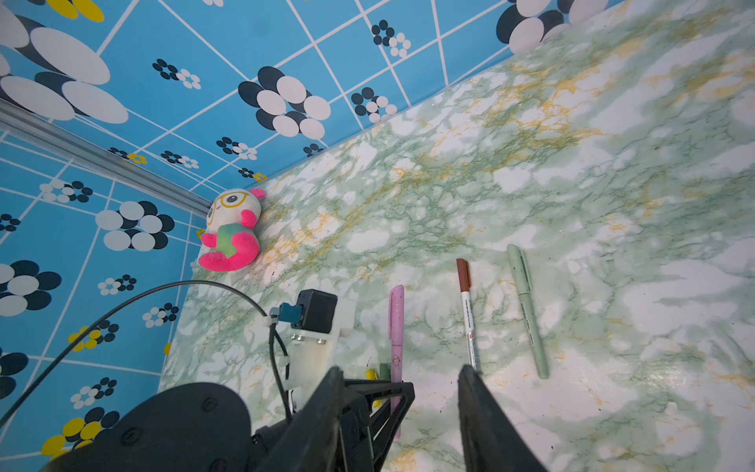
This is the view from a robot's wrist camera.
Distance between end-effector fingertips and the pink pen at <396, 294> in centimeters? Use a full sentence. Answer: The distance separating the pink pen at <396, 294> from the fingertips is 20.1 centimetres.
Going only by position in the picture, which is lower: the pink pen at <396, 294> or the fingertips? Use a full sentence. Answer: The fingertips are lower in the picture.
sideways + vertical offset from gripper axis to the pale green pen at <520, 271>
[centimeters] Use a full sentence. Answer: It's 14.3 centimetres to the right and 9.0 centimetres down in the gripper's frame.
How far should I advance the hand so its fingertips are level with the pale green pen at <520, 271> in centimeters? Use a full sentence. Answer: The along-axis distance from the fingertips to the pale green pen at <520, 271> works out to 18.9 centimetres.
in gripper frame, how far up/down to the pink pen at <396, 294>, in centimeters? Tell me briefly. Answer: Go 10.5 centimetres down.
